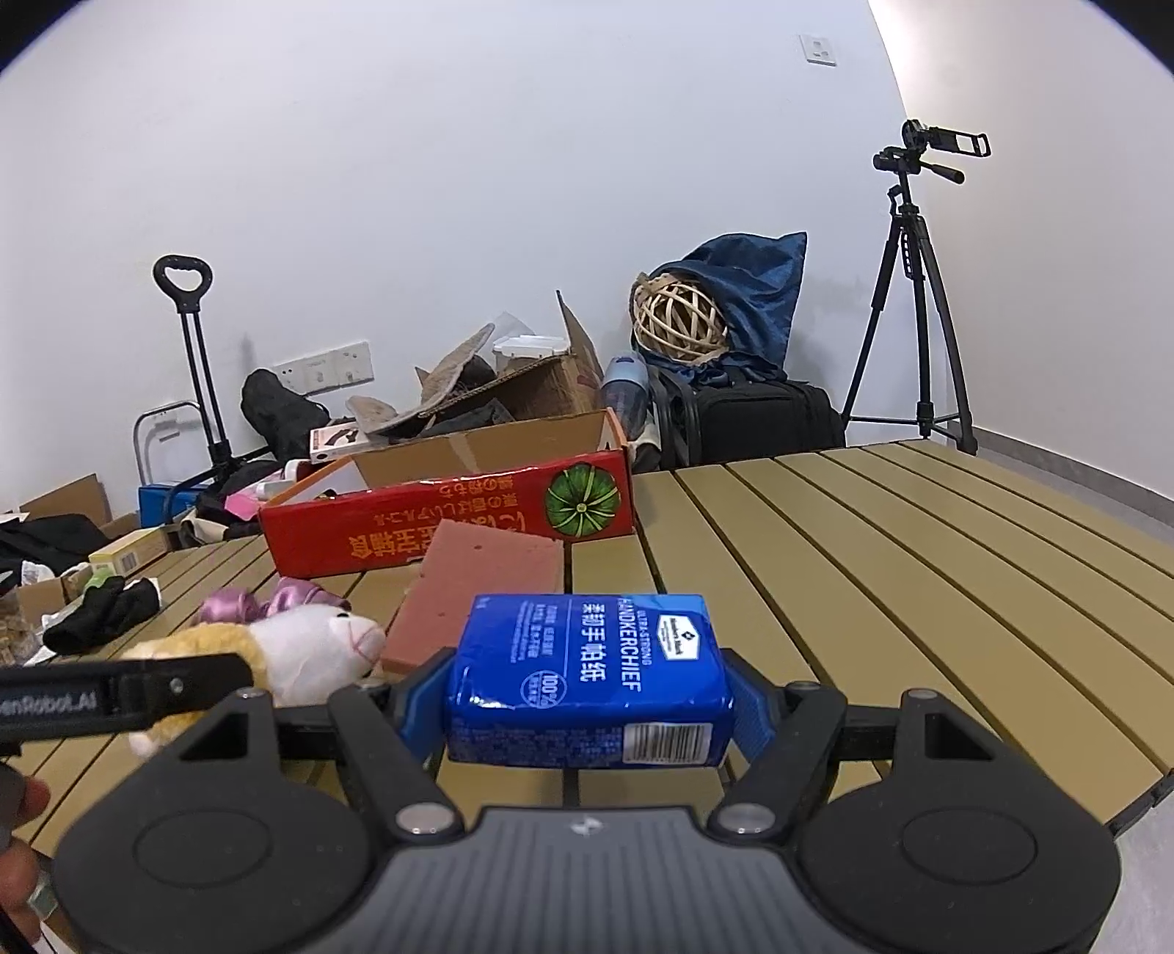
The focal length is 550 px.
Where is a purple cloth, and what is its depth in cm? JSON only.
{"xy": [230, 604], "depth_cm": 22.0}
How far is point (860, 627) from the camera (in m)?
0.266
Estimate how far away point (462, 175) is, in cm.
100.0
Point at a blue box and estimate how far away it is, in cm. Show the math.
Position in the image: (577, 680)
Edges: (450, 681), (726, 681)
Apparent span = 726 - 450 = 276 px
Real span ≈ 6.4 cm
Depth = focal length · real span / apparent span = 550 · 6.4 / 276 = 12.8 cm
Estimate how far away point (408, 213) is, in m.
1.020
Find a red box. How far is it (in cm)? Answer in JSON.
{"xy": [556, 478], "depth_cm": 42.2}
